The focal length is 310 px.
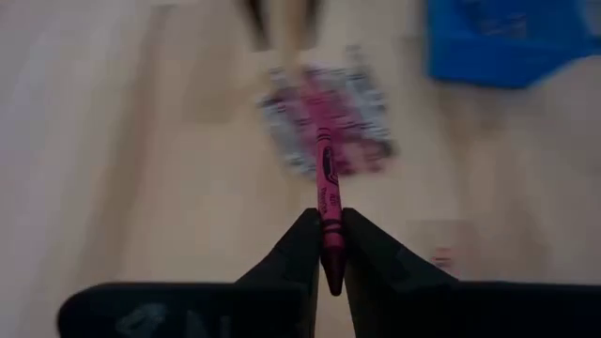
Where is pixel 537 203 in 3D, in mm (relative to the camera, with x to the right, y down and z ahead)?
(180, 24, 231)

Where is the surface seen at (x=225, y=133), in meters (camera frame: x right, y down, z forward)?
(-0.064, -0.031, 0.252)

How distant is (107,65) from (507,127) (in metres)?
0.36

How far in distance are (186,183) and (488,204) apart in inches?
9.10

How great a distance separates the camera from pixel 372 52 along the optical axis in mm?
294

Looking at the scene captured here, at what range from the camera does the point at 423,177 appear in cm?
23.8

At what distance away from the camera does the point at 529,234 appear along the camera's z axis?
0.723 feet

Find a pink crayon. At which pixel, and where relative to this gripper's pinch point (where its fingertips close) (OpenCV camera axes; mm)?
[327,192], offset (-2, -12, -3)

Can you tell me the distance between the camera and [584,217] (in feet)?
0.74

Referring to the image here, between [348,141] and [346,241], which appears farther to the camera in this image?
[348,141]

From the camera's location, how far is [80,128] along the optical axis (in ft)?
0.83

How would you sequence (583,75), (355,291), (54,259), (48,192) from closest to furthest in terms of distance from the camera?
1. (355,291)
2. (54,259)
3. (48,192)
4. (583,75)

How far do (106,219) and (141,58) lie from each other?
157mm

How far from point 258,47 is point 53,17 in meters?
0.22

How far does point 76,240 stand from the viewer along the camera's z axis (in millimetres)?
212

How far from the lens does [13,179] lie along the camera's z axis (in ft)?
0.76

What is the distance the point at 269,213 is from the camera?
223 mm

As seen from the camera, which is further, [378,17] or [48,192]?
[378,17]
